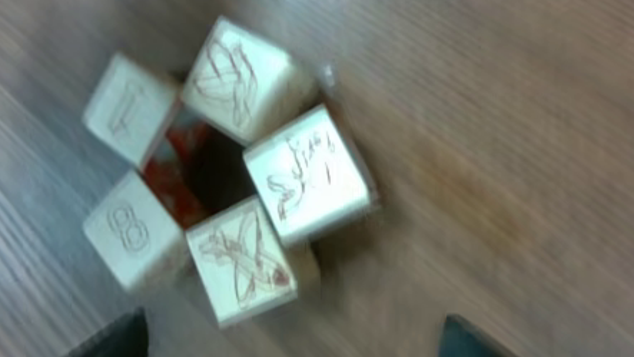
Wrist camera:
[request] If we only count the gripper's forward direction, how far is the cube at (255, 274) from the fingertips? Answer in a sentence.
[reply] The approach-axis offset between the TCP and the cube at (255, 274) is 0.043 m.
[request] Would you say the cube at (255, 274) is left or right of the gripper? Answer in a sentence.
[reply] From the hand's current position, the cube at (255, 274) is to the left.
